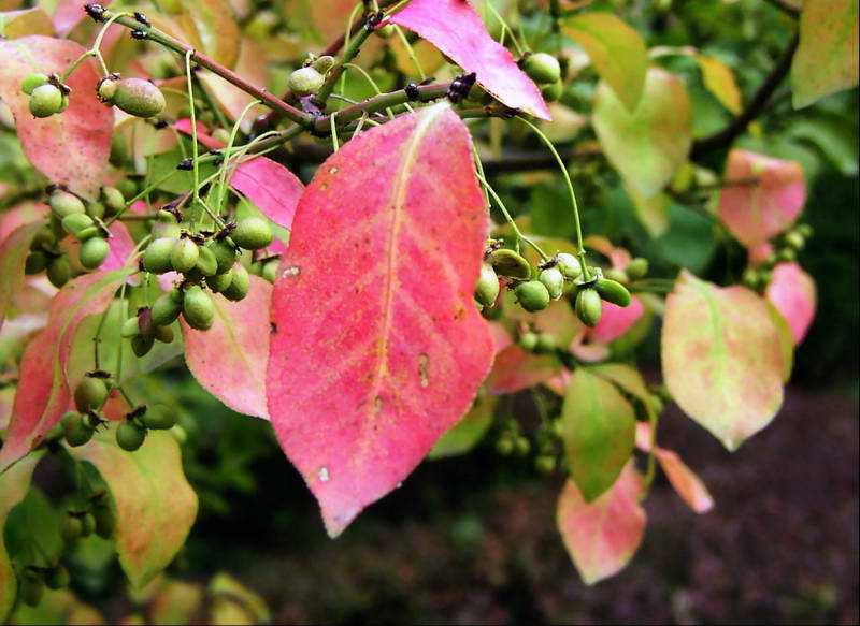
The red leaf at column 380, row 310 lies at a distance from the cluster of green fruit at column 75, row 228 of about 9.3 cm.
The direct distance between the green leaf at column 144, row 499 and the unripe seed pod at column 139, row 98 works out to 10.5 cm.
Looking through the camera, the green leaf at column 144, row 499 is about 31.8 cm away.
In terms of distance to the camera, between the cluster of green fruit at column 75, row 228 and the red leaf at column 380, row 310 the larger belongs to the cluster of green fruit.
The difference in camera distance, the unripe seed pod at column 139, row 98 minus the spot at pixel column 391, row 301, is 4.0 cm.
